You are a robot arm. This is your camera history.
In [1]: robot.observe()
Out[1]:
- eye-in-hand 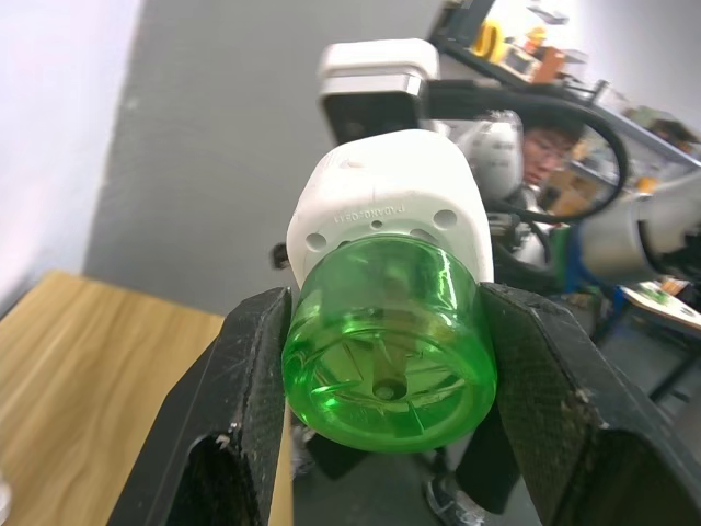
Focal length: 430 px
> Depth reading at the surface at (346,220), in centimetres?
10.6cm, roughly.
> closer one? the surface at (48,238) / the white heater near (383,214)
Closer: the white heater near (383,214)
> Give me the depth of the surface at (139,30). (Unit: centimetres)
About 55.7cm.
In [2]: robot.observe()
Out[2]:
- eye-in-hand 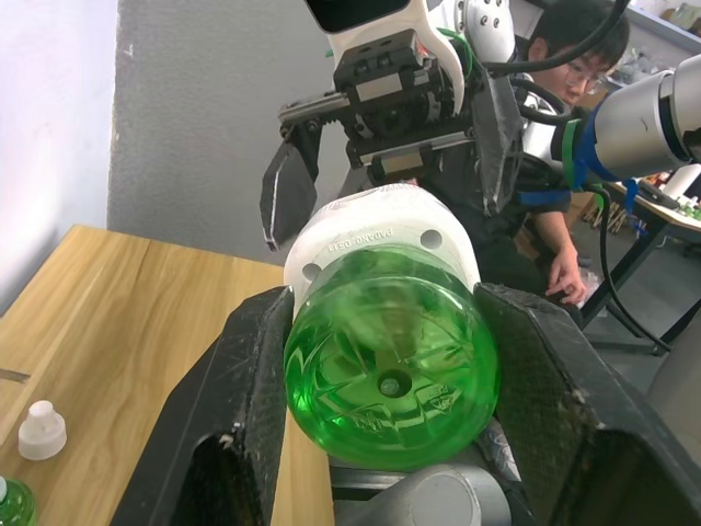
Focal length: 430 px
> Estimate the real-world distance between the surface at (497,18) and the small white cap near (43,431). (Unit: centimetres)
Approximately 40.6cm.
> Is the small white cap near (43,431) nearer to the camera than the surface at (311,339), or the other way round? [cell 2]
The surface at (311,339).
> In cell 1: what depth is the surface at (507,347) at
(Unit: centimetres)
I'd estimate 8.3cm.
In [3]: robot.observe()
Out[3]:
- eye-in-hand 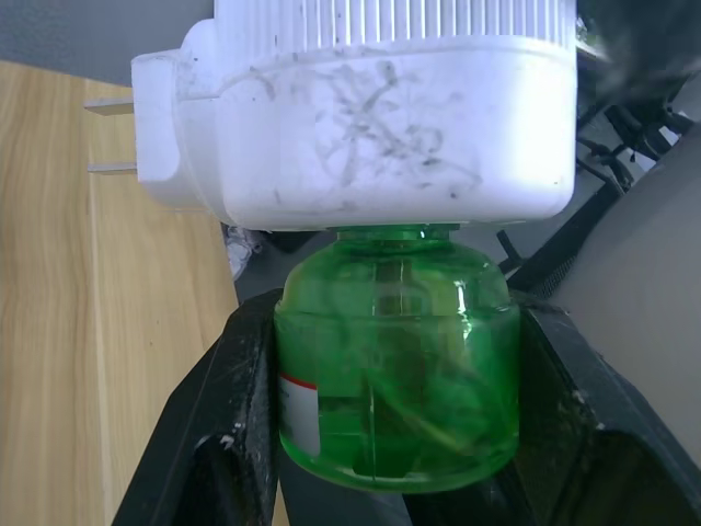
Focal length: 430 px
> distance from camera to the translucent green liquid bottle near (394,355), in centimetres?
It's about 6.5cm away.
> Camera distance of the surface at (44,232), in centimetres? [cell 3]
Somewhere near 30.5cm.
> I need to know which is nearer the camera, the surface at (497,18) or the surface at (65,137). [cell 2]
It looks like the surface at (497,18) is nearer.
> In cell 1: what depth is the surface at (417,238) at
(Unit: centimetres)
Close to 10.1cm.
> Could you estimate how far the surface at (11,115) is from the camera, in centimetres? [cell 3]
34.7cm.
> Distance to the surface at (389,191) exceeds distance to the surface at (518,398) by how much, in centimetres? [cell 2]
Estimated 4.4cm.
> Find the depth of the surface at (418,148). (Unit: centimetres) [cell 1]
11.7cm.
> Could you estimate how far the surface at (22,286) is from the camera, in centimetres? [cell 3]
Approximately 27.9cm.
